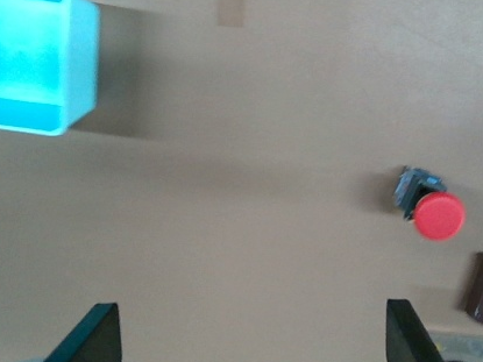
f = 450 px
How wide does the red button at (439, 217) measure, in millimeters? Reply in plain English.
The real-world width of the red button at (439, 217) is close to 38 mm.
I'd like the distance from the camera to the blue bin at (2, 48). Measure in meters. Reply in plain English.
The blue bin at (2, 48) sits 0.390 m from the camera.
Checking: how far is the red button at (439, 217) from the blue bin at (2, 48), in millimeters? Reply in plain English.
The segment joining the red button at (439, 217) and the blue bin at (2, 48) has a length of 391 mm.
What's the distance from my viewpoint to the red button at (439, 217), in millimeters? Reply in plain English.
The red button at (439, 217) has a depth from the camera of 340 mm.
